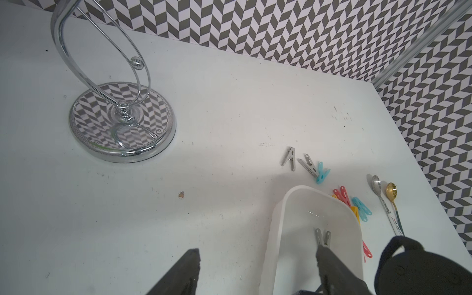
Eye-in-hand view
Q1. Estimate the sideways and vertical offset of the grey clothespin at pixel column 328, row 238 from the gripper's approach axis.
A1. You'd move 6.4 inches right and 8.1 inches down.

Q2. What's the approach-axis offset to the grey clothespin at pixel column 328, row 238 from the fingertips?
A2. Still 6.9 inches.

